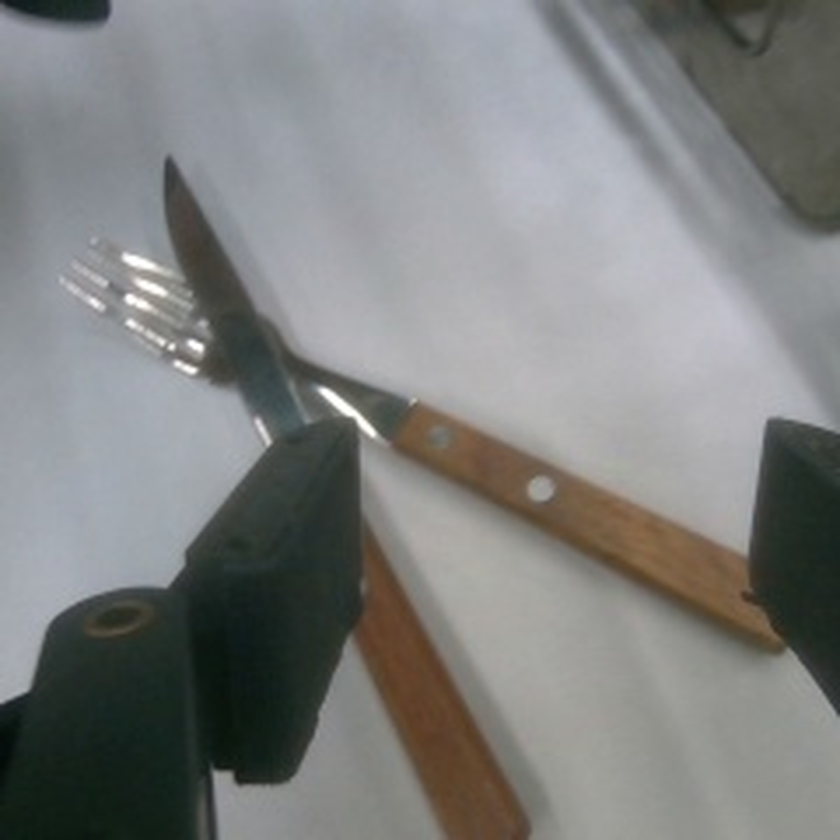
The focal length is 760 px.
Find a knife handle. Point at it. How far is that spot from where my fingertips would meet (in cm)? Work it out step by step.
Where the fingertips would meet: at (548, 464), depth ≈ 11.2 cm
Knife handle: at (694, 568), depth ≈ 16.2 cm
Ahead = object depth - fingertip depth = 16.2 - 11.2 = 5.0 cm
Right of the fingertips ≈ 3.5 cm
Down from the fingertips ≈ 2.5 cm
Straight-line distance = sqrt(ahead^2 + right^2 + down^2) = sqrt(5.0^2 + 3.5^2 + 2.5^2) = 6.6 cm
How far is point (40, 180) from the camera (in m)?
0.237
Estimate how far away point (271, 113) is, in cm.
23.6
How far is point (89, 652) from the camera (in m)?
0.062
